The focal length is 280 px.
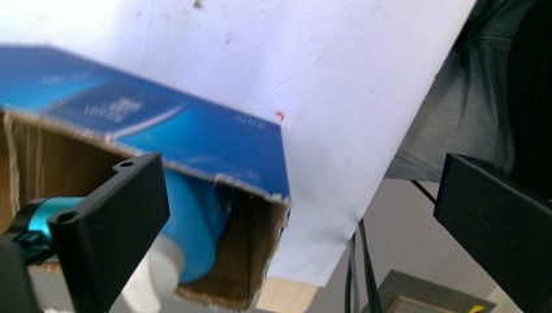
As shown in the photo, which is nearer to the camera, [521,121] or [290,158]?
[290,158]

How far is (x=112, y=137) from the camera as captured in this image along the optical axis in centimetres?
15.0

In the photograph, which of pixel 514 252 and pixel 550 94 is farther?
pixel 550 94

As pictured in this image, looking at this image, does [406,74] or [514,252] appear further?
[406,74]

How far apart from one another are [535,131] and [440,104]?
0.370 ft

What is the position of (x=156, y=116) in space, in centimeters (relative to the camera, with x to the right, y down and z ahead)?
(-8.5, -2.8, 20.3)

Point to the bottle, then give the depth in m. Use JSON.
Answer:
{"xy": [197, 228], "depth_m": 0.176}

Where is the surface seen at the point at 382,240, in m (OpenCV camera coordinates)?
(0.434, 0.343, 1.135)

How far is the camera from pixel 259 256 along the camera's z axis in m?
0.198

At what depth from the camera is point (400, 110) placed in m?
0.312

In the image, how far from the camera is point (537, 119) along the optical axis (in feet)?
1.153

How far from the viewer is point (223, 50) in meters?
0.280

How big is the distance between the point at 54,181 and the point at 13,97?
7.7 cm

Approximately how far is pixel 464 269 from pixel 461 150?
1129 millimetres

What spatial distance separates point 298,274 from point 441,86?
34.1cm

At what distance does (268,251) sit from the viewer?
17.9cm

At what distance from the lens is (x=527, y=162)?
37.8 cm

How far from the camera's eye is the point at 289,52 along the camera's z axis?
0.284 metres
